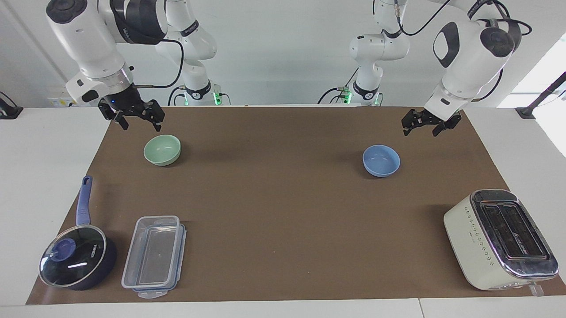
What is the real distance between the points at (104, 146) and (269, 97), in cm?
118.6
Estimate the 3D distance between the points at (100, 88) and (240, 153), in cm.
57.8
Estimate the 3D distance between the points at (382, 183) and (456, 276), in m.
0.366
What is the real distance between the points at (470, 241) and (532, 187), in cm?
48.8
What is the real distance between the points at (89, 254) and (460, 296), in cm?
107.4
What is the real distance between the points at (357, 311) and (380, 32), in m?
1.048
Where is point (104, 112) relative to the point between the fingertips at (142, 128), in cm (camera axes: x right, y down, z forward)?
-6.3, -3.3, -6.8
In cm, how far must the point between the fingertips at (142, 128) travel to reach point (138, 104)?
11.5
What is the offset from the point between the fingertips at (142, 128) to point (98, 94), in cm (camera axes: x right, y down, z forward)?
0.0, -5.2, -18.3
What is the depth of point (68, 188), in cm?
98.3
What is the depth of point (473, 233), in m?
0.780
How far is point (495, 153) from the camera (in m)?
1.123
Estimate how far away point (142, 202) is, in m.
0.956
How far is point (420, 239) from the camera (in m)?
0.898
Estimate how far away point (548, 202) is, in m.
0.995
